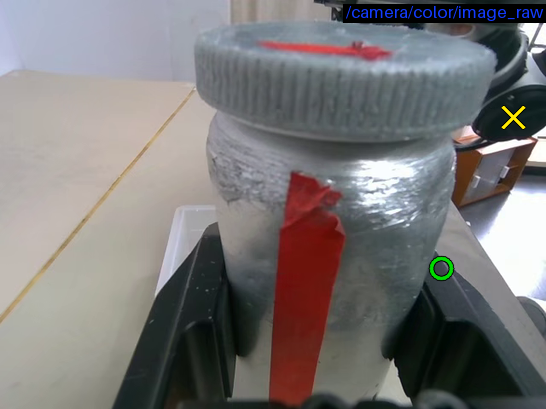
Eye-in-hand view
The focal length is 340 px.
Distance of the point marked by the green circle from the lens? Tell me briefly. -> Somewhere near 7 centimeters.
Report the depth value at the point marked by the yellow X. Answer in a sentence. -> I'd estimate 26 centimeters.
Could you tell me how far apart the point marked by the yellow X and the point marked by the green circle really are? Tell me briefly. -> Best guess: 25 centimeters.
